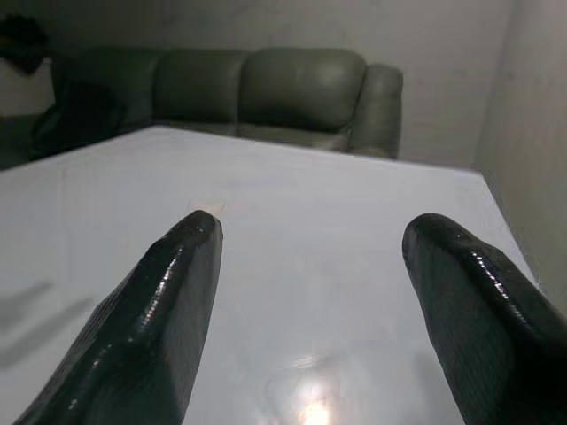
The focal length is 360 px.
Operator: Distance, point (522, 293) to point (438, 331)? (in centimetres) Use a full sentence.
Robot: The direct distance between point (522, 293) and point (438, 331) works out to 2.4 centimeters.
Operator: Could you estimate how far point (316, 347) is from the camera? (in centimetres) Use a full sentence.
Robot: The camera's distance to point (316, 347) comes out to 25.9 centimeters.
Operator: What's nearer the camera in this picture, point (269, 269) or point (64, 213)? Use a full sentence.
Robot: Between point (269, 269) and point (64, 213), the one that comes first in depth is point (269, 269).
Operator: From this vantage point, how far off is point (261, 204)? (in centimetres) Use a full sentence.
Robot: In this image, the depth of point (261, 204) is roughly 50.3 centimeters.
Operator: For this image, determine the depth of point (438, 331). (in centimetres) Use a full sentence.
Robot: Point (438, 331) lies at roughly 8.2 centimeters from the camera.
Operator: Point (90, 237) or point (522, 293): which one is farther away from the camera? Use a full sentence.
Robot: Of point (90, 237) and point (522, 293), the one sitting further away is point (90, 237).
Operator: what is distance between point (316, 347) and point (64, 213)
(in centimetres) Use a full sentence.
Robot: The actual distance between point (316, 347) and point (64, 213) is close to 36.5 centimeters.
